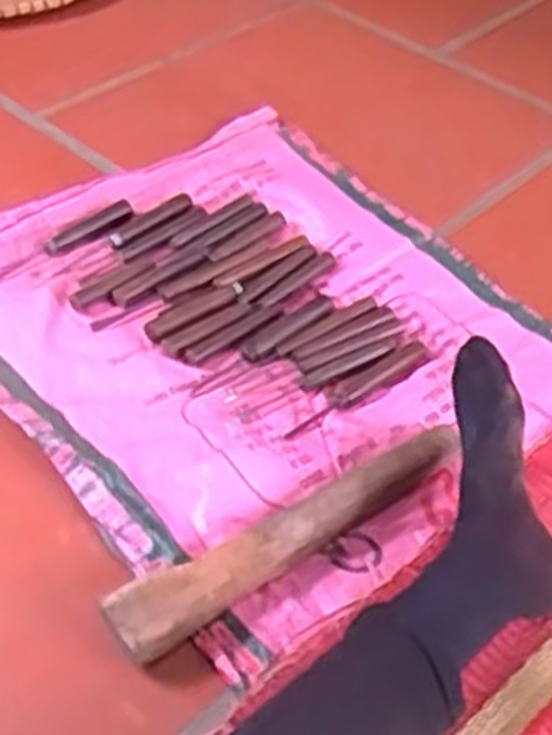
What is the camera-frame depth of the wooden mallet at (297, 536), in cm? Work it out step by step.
Edges: (117, 641), (443, 424)
Real size across the view ≈ 31.5 cm
Apparent size = √((443 - 117)² + (641 - 424)²) = 392 px
Focal length ≈ 1070 px
Depth = focal length · real size / apparent size = 1070 · 31.5 / 392 = 86.0 cm
